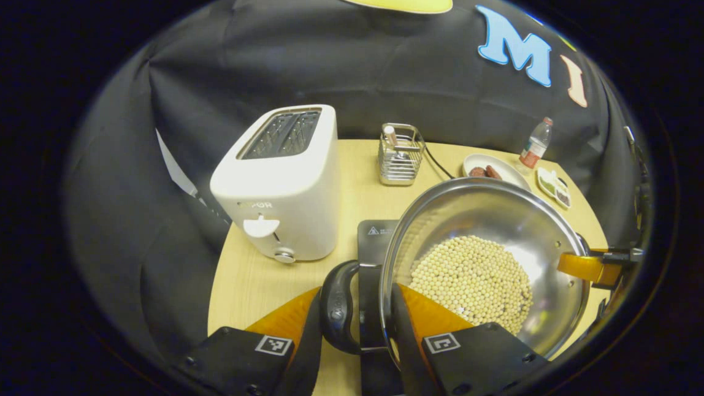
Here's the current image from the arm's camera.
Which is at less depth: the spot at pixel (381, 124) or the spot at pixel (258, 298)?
The spot at pixel (258, 298)

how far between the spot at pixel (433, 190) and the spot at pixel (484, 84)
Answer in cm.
42.9 cm

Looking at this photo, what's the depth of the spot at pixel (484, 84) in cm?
32.2 cm

